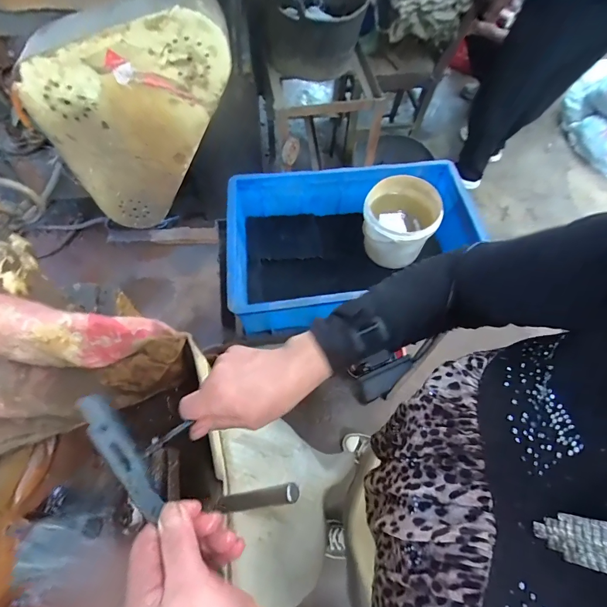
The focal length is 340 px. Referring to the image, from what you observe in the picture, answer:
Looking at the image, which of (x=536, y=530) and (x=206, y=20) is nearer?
(x=536, y=530)

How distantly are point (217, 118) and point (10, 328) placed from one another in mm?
936

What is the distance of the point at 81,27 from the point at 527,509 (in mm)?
1332

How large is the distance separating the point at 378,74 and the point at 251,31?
740mm

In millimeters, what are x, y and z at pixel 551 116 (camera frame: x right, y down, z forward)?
(1462, -1099, 2025)

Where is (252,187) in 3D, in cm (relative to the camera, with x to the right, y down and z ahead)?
(-11.4, -26.2, 77.5)

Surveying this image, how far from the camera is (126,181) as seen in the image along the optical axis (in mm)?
1236

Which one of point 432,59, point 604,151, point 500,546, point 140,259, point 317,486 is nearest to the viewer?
point 500,546

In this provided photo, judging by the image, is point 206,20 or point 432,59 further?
point 432,59

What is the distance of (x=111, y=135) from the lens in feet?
3.556

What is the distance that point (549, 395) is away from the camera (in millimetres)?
220

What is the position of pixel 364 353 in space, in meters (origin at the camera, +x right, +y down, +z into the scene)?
(0.061, 0.049, 0.343)

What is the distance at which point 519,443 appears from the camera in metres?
0.222

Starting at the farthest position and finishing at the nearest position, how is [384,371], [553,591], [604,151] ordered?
[604,151], [384,371], [553,591]

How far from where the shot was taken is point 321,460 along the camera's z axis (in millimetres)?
641

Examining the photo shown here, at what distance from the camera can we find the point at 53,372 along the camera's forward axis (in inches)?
18.96

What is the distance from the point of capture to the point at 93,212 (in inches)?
66.25

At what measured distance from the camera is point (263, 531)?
507 millimetres

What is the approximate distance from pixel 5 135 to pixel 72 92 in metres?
0.825

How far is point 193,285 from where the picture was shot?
150.1 centimetres

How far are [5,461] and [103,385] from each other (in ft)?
0.484

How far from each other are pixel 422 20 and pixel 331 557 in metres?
1.983

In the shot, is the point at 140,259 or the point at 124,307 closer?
the point at 124,307
